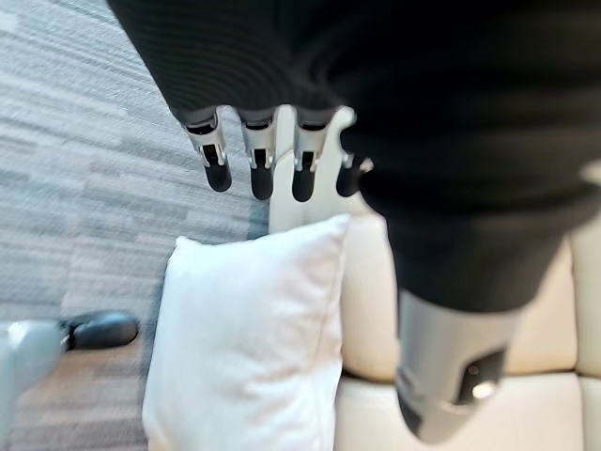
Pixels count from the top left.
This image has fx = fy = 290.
**Question:** Range to point (161, 137), in cm? Digits only.
**Answer:** 62.3

**Question:** Determine whether point (91, 51) is positioned at a distance of less than 100 centimetres from the camera.
**Answer:** yes

**Question:** depth of point (300, 121)
[cm] Digits only.
**Answer:** 11.8

**Question:** Can you tell if point (187, 160) is closer to the camera than point (354, 399)?
**Answer:** no

**Question:** Which one is farther, camera-wise: point (53, 116) or point (524, 404)?
**Answer:** point (53, 116)

